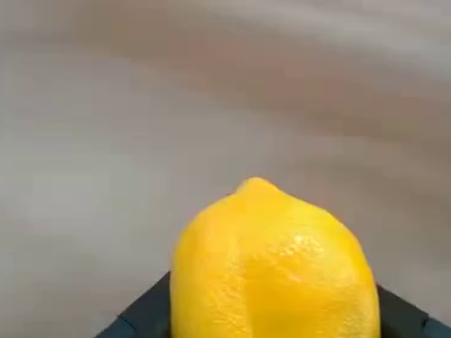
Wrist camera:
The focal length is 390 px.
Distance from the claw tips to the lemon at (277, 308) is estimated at 1.5 in.
